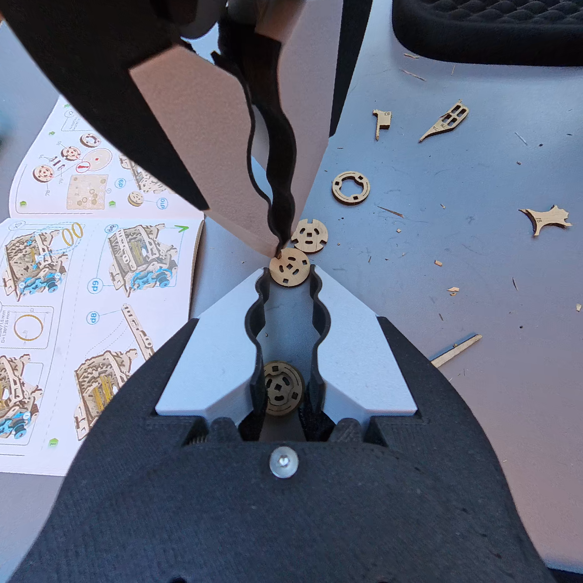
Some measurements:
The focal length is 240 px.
which one closer to camera, the spot at <120, 366> or the spot at <213, 45>?
=> spot at <120, 366>
From this vantage point, how far off is the spot at <351, 88> in cm? Leave out the unit.
=> 20
Which is nearer to us in this shot, the spot at <485, 238> or the spot at <116, 37>?
=> spot at <116, 37>
Distance between the spot at <351, 88> and the spot at <213, 45> please
In cm, please. Leave out the unit.
=> 13
Is the distance from the camera to the spot at <514, 472> greater than the distance to the spot at <423, 203>? Reply YES or NO.
=> NO.
Find the real distance, not the image one, between the spot at <120, 366> and the spot at <116, 37>. In cm, please. Leave out the unit.
=> 15
